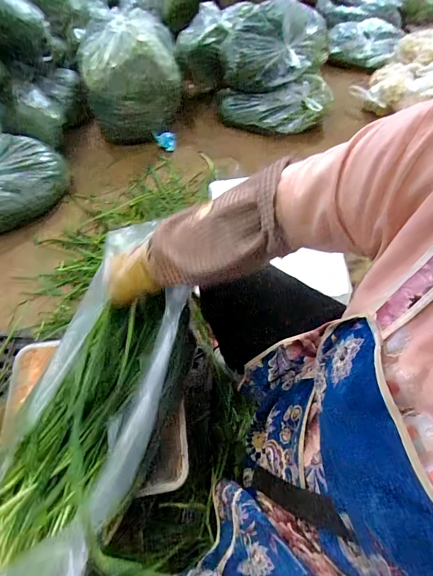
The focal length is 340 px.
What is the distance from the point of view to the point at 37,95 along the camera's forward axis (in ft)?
4.083

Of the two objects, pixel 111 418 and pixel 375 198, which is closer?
pixel 375 198

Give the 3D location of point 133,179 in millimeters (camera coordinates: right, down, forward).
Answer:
(-301, -392, 1211)

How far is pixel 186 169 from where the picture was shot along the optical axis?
1.267 metres

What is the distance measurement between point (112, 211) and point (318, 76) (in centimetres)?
92.5

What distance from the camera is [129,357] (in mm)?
545

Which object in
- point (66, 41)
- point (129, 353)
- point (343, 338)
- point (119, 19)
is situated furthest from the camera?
point (66, 41)

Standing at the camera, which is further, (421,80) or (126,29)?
(421,80)

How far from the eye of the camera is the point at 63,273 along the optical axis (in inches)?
40.85

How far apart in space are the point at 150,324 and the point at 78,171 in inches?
37.98

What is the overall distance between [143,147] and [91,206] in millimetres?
319

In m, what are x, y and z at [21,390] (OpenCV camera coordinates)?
(-0.370, 0.195, 0.637)

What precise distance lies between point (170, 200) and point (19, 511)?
984 millimetres

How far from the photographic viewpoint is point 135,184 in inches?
47.42

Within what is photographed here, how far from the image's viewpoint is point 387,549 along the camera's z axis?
0.764 feet

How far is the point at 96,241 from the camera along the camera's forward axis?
1062 mm

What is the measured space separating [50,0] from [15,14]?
0.308 m

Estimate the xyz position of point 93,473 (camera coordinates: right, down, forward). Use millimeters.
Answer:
(-168, 253, 456)

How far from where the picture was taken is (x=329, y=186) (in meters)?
0.301

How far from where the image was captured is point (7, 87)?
3.736 ft

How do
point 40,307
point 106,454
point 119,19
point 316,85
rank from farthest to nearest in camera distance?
1. point 316,85
2. point 119,19
3. point 40,307
4. point 106,454

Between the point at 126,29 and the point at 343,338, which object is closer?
the point at 343,338

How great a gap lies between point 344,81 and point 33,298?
1382mm
